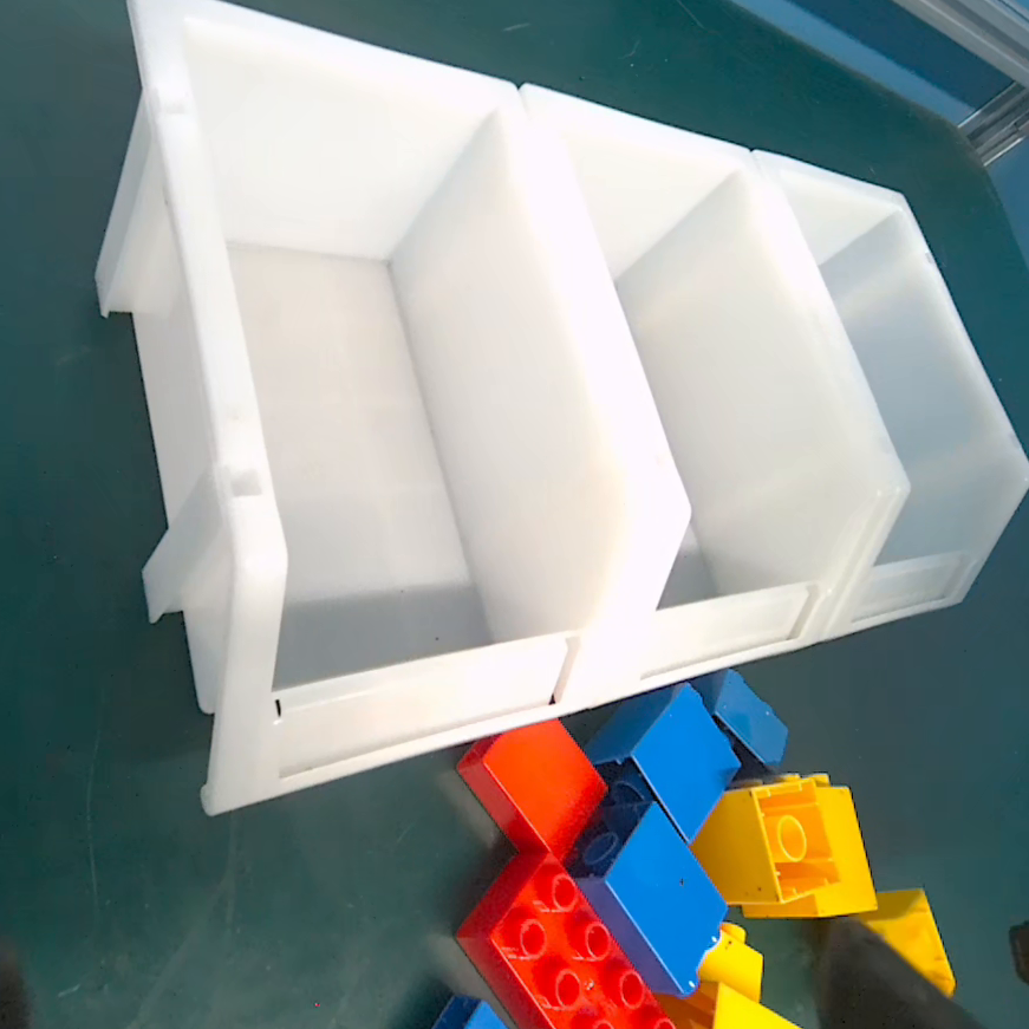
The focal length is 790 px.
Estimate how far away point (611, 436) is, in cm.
21.7
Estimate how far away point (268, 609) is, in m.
0.158
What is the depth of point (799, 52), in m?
0.576
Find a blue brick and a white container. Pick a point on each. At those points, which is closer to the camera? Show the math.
Blue brick: at (635, 867), depth ≈ 22.8 cm
White container: at (405, 429), depth ≈ 27.8 cm
Comparison: 22.8 < 27.8
Answer: blue brick
